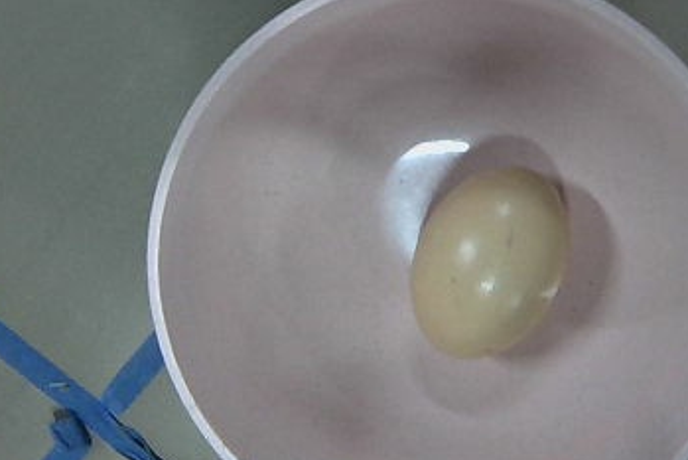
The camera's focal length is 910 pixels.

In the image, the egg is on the right.
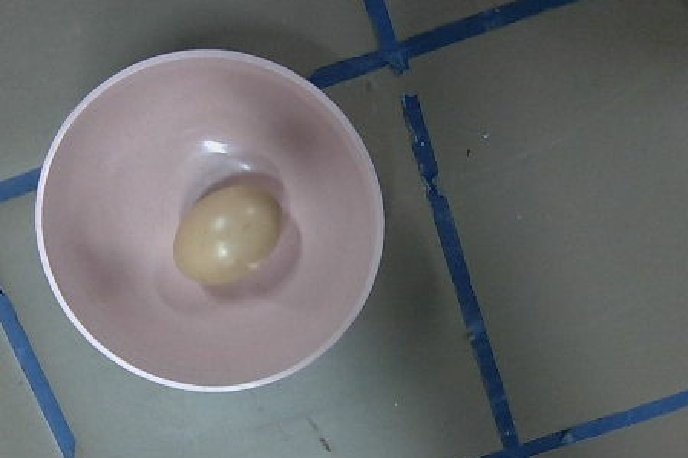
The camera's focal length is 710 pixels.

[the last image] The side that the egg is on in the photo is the left.
